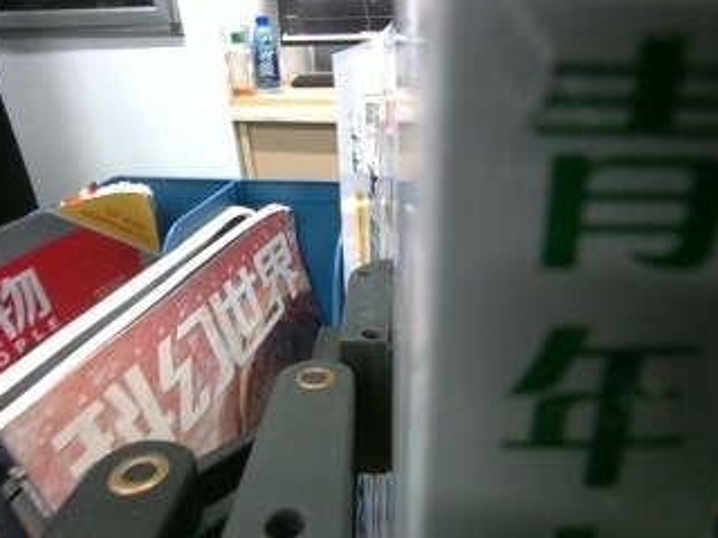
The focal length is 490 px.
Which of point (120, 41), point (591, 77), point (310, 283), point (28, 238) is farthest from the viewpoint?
point (120, 41)

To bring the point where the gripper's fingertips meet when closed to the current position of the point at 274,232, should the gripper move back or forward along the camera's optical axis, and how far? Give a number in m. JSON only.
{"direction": "forward", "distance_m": 0.173}

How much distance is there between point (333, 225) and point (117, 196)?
0.119 m

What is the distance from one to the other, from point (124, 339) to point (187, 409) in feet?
0.145

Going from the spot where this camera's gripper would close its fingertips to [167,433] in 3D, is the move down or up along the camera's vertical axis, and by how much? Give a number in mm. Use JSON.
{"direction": "down", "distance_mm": 59}

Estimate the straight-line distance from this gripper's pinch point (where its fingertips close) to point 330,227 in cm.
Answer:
19.2

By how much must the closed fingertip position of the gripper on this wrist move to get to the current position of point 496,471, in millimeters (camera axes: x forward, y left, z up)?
(-63, 2, -14)

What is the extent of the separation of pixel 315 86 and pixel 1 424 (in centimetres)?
157.3

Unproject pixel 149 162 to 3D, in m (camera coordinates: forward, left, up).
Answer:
(1.569, 0.654, 0.334)

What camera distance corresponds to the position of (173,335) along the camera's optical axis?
0.665 feet

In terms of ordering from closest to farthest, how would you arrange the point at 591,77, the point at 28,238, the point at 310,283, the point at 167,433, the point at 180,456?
the point at 591,77
the point at 180,456
the point at 167,433
the point at 28,238
the point at 310,283

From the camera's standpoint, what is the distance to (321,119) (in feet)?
4.504

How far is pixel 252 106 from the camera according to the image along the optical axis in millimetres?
1410

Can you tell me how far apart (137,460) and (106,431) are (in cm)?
12.0

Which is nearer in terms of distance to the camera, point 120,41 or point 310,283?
point 310,283

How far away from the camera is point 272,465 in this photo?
0.065 m

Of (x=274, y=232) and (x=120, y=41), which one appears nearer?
(x=274, y=232)

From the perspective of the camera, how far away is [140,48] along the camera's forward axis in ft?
4.628

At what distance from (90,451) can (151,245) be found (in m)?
0.163

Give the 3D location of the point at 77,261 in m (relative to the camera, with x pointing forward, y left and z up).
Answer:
(0.272, 0.151, 0.004)

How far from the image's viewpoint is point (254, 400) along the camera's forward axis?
0.251 metres

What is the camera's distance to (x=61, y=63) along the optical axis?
4.842ft

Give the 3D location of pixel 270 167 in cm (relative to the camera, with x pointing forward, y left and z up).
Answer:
(151.5, 26.8, 31.3)

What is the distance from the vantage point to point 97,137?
1.562 m

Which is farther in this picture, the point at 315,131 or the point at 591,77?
the point at 315,131

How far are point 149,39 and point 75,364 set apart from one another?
148.8 centimetres

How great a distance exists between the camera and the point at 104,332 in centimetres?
17.9
